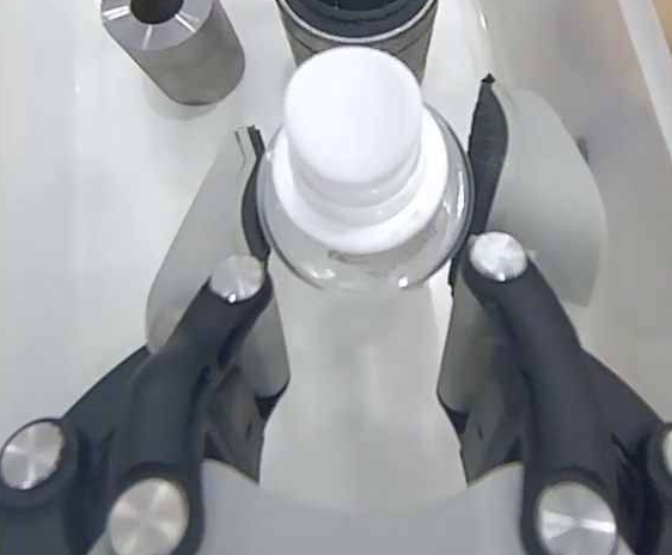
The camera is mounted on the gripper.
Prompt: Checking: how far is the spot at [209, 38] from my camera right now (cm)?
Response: 18.5 centimetres

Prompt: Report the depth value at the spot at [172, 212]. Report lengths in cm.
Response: 22.5 centimetres

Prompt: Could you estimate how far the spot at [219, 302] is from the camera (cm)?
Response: 9.0 centimetres

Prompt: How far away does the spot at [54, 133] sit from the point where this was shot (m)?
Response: 0.230 metres

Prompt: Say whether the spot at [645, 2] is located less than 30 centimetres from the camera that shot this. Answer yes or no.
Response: Yes

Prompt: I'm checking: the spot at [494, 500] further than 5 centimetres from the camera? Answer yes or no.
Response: Yes

